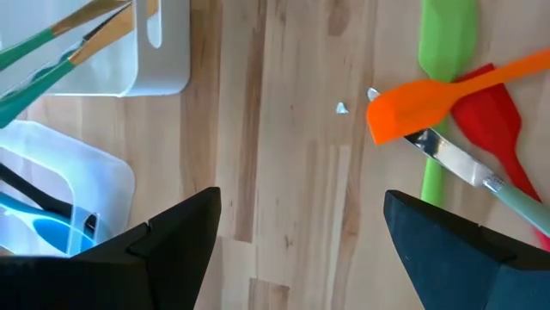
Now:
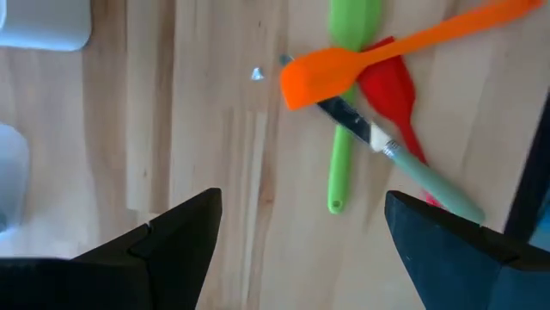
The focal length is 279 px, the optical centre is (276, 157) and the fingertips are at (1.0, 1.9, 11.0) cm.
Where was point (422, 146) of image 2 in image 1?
[532, 181]
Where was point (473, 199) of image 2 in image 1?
out of view
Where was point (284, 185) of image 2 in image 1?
[369, 218]
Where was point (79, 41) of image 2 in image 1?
[179, 86]
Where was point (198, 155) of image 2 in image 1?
[281, 187]
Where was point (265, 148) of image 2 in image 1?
[349, 181]
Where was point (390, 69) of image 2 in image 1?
[489, 98]
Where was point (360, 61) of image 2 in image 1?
[453, 92]
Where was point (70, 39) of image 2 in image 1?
[173, 84]
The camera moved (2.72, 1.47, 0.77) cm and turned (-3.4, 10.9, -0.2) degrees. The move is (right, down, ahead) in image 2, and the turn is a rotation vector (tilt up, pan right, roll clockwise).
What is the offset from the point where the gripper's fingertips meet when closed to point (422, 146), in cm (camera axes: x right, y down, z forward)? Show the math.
Same point in image 1: (532, 181)
Lens distortion: small, but the point shifts too little to triangulate reliably
Depth by eye ≈ 24.1 cm
Right of the camera = (x - centre x) × depth / focal length = (422 - 276) × 24.1 / 279 = 12.6 cm
Down from the camera = (y - centre y) × depth / focal length = (146 - 157) × 24.1 / 279 = -1.0 cm
Offset = (right, down, depth) - fingertips = (12.6, -1.0, 24.1) - (1.0, 1.9, 11.0) = (11.6, -2.9, 13.1) cm
Between the fingers? no
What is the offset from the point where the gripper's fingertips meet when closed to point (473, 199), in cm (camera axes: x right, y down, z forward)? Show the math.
Same point in image 1: out of view, so can't triangulate
Depth by eye ≈ 24.6 cm
Right of the camera = (x - centre x) × depth / focal length = (473 - 276) × 24.6 / 279 = 17.4 cm
Down from the camera = (y - centre y) × depth / focal length = (199 - 157) × 24.6 / 279 = 3.7 cm
Offset = (right, down, depth) - fingertips = (17.4, 3.7, 24.6) - (1.0, 1.9, 11.0) = (16.4, 1.8, 13.6) cm
Between the fingers? no
